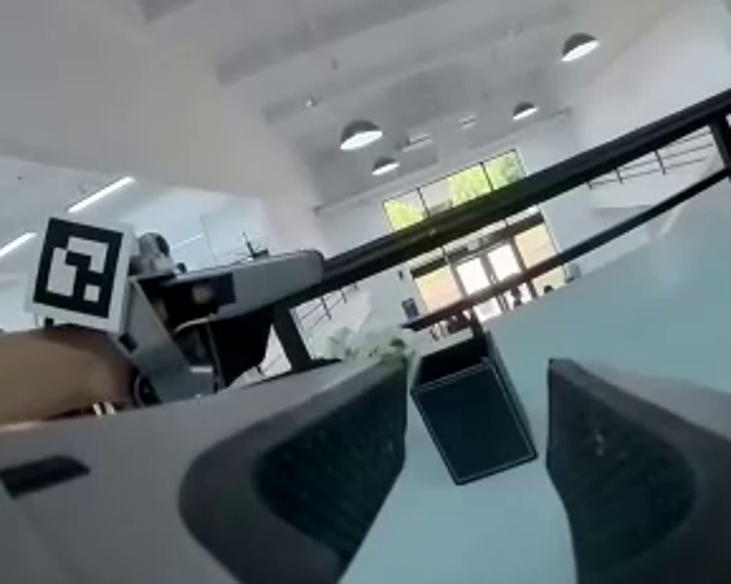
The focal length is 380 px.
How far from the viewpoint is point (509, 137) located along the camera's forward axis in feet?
20.429

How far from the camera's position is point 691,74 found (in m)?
3.257

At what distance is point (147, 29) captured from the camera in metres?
3.189

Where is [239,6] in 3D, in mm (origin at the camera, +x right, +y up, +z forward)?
(-1485, 2777, 3276)

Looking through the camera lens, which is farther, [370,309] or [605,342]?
[370,309]

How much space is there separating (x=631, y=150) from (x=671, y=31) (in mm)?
5003

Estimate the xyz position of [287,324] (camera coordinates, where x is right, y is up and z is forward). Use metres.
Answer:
(-0.209, -0.090, 1.085)

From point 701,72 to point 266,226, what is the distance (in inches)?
260.98

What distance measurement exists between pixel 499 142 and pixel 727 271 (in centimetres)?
660.8

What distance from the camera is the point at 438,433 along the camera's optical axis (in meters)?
0.388

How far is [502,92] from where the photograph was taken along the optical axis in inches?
229.44

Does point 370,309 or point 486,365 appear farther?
point 370,309

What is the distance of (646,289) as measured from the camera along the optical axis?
0.605 m

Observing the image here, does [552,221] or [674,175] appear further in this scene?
[552,221]

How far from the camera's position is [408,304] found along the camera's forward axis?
7.381m

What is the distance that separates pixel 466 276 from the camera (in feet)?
23.109

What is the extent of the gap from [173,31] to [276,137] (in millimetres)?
2691

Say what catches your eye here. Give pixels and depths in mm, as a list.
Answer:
- holder (469, 413): 375 mm
